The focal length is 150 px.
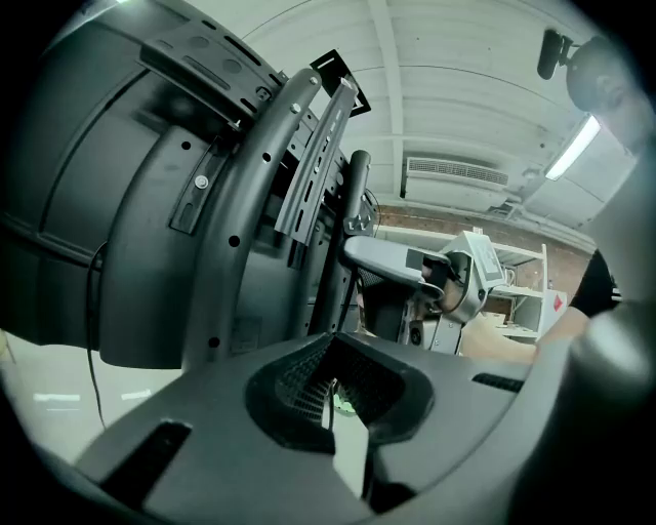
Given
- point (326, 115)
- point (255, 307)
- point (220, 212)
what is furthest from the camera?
point (326, 115)

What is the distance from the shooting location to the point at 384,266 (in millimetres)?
128

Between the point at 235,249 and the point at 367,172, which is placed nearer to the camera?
the point at 235,249

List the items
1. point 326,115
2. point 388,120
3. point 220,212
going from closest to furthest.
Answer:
point 220,212 < point 326,115 < point 388,120

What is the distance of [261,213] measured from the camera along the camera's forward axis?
24.0cm

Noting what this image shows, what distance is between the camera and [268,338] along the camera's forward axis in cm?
25.1

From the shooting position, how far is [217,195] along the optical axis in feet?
0.39

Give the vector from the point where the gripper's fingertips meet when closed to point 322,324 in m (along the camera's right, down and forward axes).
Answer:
(-0.026, 0.068, 0.163)

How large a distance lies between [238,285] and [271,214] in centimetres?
16.1

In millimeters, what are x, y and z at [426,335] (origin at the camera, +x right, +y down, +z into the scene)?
(85, 69, 118)

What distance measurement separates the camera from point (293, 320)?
0.998ft

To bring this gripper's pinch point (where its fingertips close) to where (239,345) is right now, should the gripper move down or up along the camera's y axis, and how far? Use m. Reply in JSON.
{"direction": "down", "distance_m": 0.082}

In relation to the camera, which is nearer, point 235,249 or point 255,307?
point 235,249

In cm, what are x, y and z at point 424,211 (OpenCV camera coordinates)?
(143.3, -73.3, 213.7)

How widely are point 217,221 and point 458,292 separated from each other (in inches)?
8.84

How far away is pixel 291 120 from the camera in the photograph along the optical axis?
15.6cm

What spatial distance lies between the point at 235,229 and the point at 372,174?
8.135 feet

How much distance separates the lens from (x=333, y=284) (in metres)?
0.29

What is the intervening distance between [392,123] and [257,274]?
181.8cm

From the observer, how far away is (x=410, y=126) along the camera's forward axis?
125.3cm

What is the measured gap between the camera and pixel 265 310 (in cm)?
25.0

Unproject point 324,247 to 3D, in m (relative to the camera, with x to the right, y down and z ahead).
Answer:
(-0.019, -0.029, 0.384)

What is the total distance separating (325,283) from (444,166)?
204.9cm

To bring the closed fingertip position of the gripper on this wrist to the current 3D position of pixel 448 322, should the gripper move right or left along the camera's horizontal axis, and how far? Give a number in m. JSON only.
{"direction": "right", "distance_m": 0.100}

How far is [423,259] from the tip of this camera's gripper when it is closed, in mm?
96

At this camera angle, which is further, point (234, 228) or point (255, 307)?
point (255, 307)

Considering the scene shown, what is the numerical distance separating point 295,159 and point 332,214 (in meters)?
0.15
